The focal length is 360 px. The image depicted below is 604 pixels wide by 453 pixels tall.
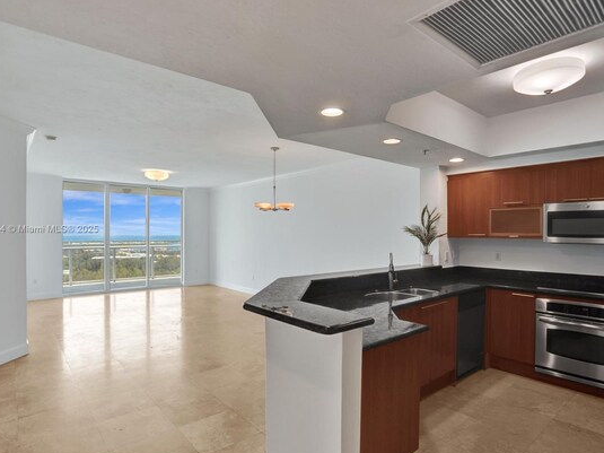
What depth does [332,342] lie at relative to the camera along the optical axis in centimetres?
166

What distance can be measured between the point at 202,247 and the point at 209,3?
9.88m

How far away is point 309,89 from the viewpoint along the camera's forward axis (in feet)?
7.13

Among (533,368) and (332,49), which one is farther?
(533,368)

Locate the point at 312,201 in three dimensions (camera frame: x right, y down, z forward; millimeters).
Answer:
(209, -488, 7158)

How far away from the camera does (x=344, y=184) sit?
254 inches

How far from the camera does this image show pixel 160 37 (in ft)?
5.25

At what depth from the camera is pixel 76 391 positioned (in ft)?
11.5

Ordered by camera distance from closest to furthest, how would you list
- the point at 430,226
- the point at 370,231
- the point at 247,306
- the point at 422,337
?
1. the point at 247,306
2. the point at 422,337
3. the point at 430,226
4. the point at 370,231

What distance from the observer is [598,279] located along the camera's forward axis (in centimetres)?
357

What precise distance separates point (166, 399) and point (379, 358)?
237cm

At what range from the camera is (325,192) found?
6861 mm

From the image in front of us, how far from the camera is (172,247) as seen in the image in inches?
410

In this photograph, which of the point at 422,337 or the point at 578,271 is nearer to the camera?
the point at 422,337

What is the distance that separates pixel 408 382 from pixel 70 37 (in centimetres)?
233

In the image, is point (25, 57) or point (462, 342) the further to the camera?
point (462, 342)

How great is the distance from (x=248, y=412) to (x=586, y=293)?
3.20m

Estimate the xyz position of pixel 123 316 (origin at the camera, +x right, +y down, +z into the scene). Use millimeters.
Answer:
(-3175, 1614, 6591)

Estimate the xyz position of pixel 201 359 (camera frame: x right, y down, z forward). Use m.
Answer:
(-1.18, 1.57, 4.31)

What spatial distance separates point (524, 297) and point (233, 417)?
9.79 feet

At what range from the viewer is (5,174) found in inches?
171

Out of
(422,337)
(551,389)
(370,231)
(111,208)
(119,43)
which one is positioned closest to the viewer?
(119,43)

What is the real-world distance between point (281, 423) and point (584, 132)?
355cm
